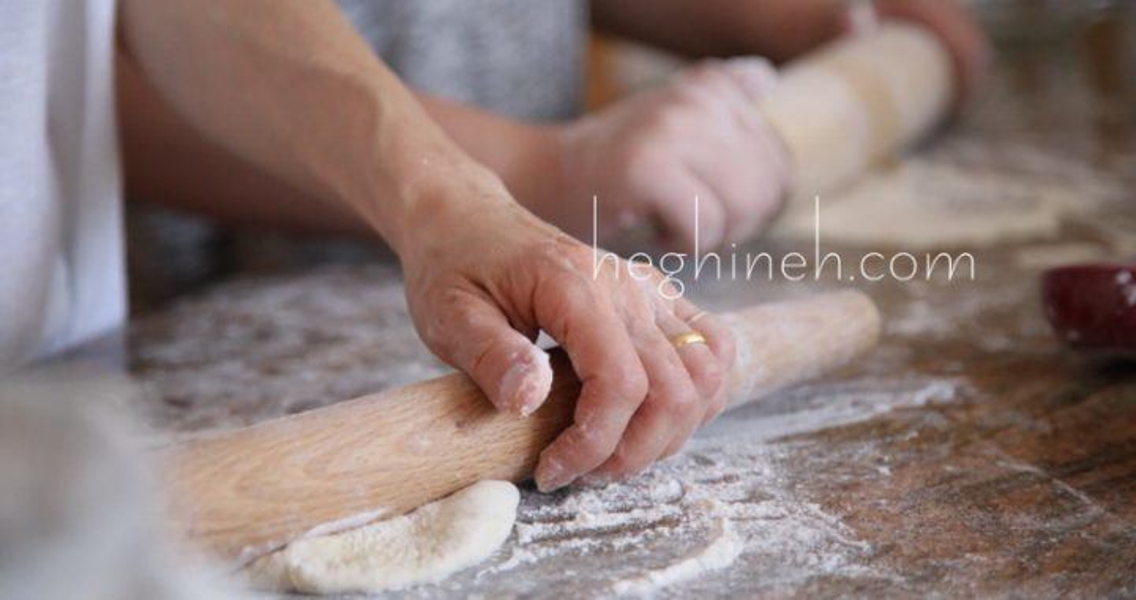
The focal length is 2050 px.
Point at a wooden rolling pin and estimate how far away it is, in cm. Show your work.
Location: (448, 438)
Edges: (177, 507), (878, 318)
Apparent size = √((878 − 177)² + (507 − 318)²) = 726 px
Actual size ≈ 36.0 cm
Distance = focal length × actual size / apparent size = 2050 × 36.0 / 726 = 101.7 cm
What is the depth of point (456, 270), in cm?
107.9
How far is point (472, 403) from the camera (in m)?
1.049
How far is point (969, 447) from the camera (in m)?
1.146
